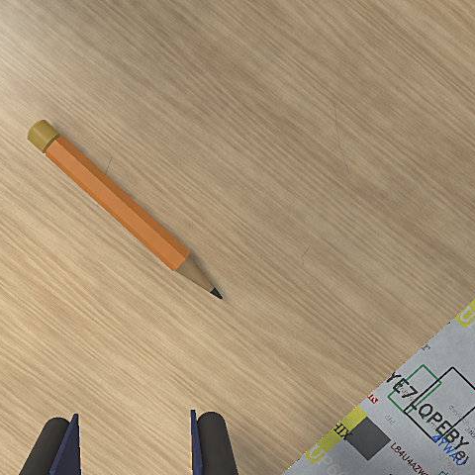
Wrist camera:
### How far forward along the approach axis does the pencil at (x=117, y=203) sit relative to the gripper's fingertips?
About 6.8 centimetres

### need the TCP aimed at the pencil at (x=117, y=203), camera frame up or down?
Up

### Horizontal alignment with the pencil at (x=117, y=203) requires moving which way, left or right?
Left

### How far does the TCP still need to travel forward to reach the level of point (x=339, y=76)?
About 7.1 centimetres

